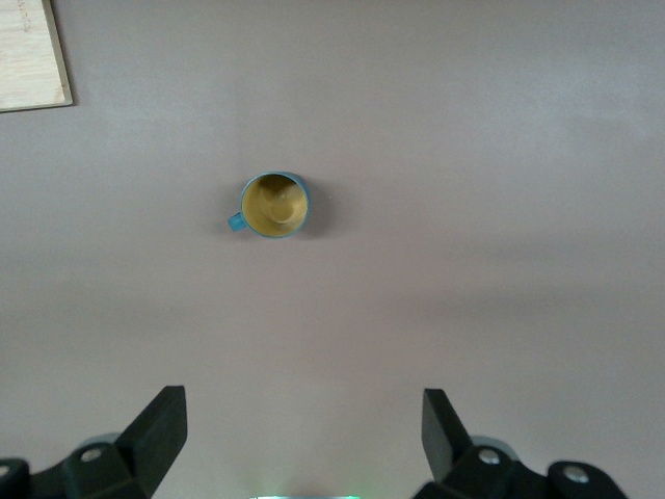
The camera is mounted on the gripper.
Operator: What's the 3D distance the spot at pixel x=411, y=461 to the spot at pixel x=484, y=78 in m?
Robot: 0.615 m
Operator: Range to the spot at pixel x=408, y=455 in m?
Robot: 0.681 m
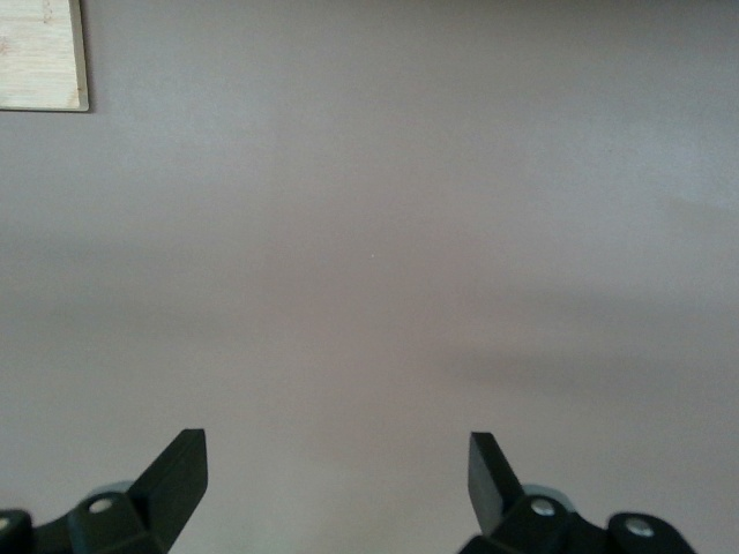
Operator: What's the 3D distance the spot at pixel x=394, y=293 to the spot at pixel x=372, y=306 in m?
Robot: 0.032 m
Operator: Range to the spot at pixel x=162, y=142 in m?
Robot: 0.527 m
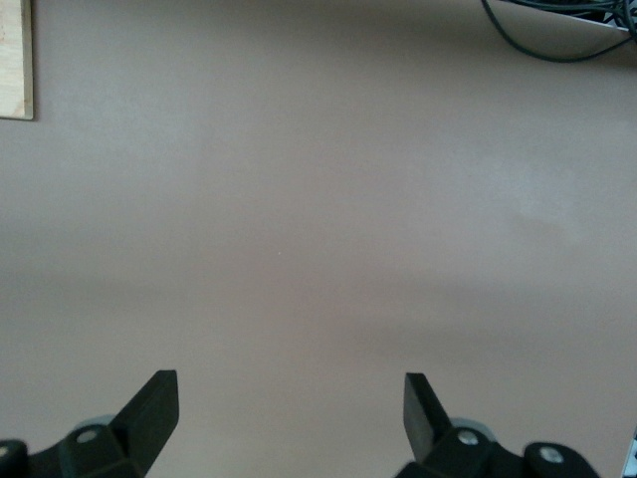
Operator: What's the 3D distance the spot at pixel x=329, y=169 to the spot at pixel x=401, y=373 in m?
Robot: 0.332 m
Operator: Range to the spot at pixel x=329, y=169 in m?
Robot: 0.548 m
